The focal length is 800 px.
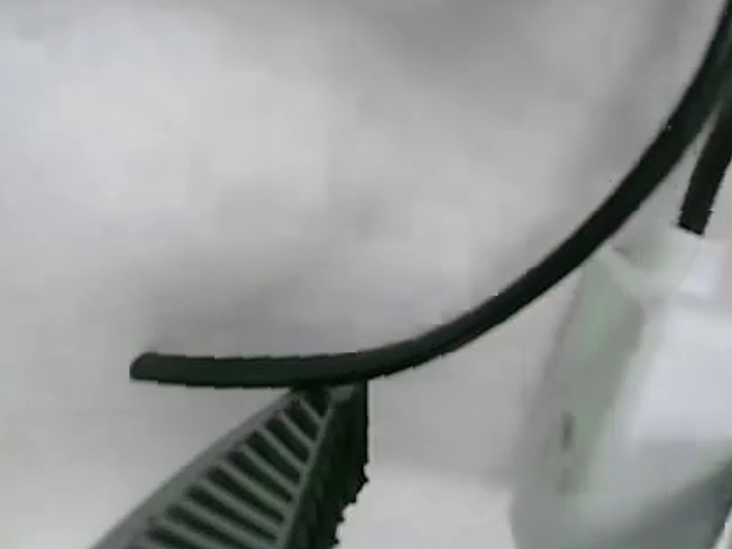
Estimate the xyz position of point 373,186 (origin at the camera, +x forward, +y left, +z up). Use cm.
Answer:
(10.9, -0.1, 1.2)

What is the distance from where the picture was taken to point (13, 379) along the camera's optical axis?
0.125m

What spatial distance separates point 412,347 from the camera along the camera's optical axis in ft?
0.395

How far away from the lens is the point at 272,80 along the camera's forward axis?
9.9 centimetres

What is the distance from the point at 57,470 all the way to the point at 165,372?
30 millimetres

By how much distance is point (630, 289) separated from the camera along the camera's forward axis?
0.111 meters

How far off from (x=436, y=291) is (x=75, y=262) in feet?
0.167

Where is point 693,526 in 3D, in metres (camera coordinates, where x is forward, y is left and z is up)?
(0.112, -0.045, -0.035)

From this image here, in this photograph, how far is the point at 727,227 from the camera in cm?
11.5

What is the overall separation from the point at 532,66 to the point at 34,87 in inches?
2.40

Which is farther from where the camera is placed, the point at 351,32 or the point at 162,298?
the point at 162,298

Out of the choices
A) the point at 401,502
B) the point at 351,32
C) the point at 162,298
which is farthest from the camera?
the point at 401,502

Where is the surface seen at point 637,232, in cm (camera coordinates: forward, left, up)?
(11.6, -3.9, 0.6)

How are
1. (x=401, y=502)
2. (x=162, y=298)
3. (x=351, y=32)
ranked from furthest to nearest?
(x=401, y=502) > (x=162, y=298) > (x=351, y=32)

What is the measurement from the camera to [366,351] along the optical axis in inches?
4.83

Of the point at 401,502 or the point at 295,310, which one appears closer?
the point at 295,310

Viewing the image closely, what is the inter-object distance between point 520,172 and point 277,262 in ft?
0.119

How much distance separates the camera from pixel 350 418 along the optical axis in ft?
0.388

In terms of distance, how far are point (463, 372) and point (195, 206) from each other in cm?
4.9

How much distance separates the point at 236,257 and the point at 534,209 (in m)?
0.042

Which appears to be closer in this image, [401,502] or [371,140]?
[371,140]

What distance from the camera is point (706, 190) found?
0.348ft

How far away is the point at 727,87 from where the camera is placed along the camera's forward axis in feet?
0.321
